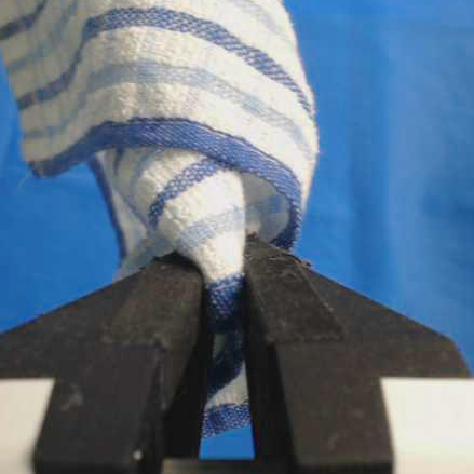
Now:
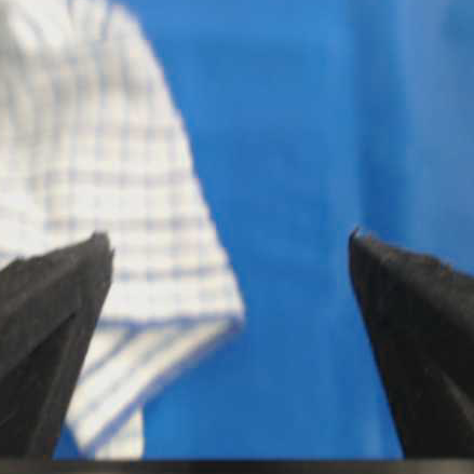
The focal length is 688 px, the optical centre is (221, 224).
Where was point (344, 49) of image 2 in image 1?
[341, 232]
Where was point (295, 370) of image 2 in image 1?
out of view
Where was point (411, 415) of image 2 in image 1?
on the gripper
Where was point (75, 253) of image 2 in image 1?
on the gripper
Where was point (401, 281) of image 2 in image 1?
on the gripper
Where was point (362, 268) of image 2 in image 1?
on the gripper
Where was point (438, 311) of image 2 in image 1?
on the gripper
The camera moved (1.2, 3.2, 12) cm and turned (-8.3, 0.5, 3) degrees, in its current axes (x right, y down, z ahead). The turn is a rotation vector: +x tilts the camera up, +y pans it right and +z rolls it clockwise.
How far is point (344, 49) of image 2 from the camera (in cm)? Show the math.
Match in image 1: (341, 232)
Lens distortion: small
Without the rotation = (341, 232) rotated by (8.3, -0.5, -3) degrees = (334, 126)
Shift in y = 126 - 49 = 77 px
Pixels from centre = 126 - 224 = -98 px
Depth = (focal length · move down - pixels from centre · move ahead) / shift = (688 · 3.2 - (-98) · 12) / 77 = (2201.6 - (-1176)) / 77 = 3377.6 / 77 = 43.9 cm
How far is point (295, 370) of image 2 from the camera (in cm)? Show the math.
Match in image 1: out of view, so can't triangulate
Depth by eye ≈ 36.3 cm
